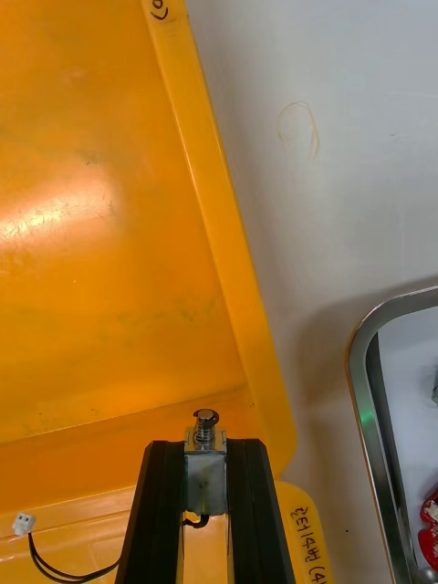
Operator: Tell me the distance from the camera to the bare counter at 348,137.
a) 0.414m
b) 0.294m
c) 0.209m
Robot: c) 0.209m
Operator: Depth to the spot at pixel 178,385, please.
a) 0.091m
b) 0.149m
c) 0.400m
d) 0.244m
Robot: d) 0.244m
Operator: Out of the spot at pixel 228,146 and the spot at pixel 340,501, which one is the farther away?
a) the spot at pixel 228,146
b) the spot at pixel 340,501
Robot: b) the spot at pixel 340,501
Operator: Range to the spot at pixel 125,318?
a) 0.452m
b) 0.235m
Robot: b) 0.235m
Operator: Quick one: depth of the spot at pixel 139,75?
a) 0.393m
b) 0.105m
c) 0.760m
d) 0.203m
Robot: d) 0.203m
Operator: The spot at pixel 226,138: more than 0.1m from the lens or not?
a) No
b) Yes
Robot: b) Yes
